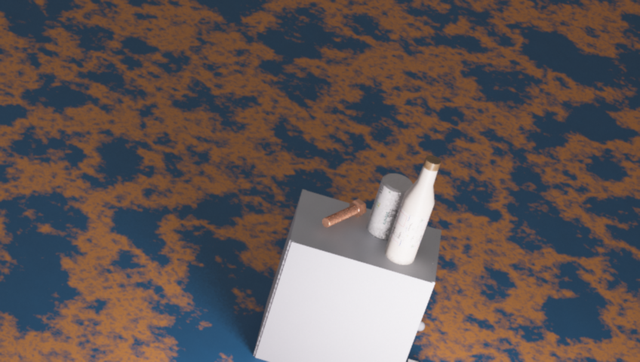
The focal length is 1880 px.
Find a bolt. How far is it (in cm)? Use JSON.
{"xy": [346, 213], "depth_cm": 372.2}
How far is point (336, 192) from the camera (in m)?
4.369
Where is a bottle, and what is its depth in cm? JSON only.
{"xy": [413, 215], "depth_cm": 360.4}
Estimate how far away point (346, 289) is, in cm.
367.6
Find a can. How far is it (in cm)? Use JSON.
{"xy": [387, 205], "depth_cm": 367.3}
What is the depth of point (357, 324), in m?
3.716
